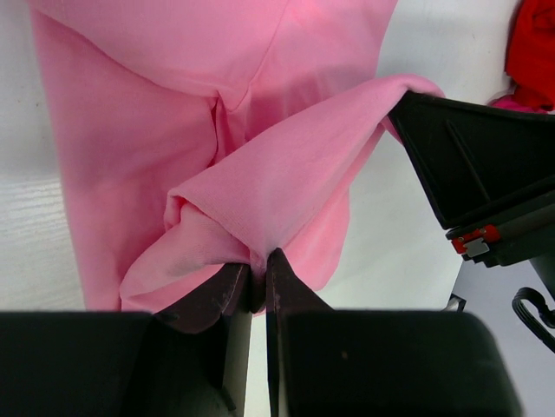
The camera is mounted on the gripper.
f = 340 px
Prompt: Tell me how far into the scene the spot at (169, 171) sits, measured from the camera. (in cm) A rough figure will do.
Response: about 20 cm

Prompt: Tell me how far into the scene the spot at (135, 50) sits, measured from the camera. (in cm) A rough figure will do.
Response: about 17 cm

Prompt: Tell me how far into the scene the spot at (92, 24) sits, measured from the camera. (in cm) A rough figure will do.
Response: about 15 cm

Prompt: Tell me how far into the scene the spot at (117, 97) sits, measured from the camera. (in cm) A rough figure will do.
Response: about 17 cm

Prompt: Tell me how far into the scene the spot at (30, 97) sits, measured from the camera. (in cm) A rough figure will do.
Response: about 15 cm

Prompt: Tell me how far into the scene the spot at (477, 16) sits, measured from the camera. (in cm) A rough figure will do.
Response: about 33 cm

